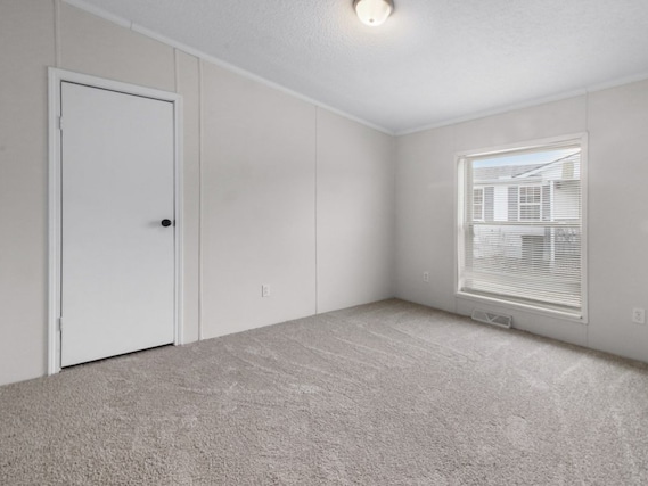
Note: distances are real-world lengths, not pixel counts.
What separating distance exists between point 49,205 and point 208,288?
1287mm

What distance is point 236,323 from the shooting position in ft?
10.9

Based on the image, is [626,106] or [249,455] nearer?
[249,455]

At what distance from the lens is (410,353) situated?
9.19ft

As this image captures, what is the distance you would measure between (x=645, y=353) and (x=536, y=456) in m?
1.85

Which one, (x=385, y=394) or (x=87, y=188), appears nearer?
(x=385, y=394)

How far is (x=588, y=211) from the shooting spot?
2861mm

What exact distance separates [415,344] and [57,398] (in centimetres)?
256

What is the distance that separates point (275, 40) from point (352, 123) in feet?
5.52

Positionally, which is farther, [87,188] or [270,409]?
[87,188]

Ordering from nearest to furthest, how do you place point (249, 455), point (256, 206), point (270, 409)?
1. point (249, 455)
2. point (270, 409)
3. point (256, 206)

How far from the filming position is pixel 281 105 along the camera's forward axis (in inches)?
140

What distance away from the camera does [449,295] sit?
4.01 m

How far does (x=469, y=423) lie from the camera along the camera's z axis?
1810 mm

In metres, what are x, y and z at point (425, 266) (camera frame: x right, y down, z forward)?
(1.28, 0.30, 4.27)

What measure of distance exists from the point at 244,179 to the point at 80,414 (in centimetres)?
214

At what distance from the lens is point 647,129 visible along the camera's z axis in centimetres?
253

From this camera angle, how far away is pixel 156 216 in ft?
9.45

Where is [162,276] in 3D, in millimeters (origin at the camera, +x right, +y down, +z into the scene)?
(-1338, 273, 2926)

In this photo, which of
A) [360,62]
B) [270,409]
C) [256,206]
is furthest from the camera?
[256,206]

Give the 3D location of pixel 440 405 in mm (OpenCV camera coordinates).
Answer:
(686, 958, 1998)

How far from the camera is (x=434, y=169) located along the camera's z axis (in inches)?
162

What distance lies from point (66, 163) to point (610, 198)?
13.7 ft
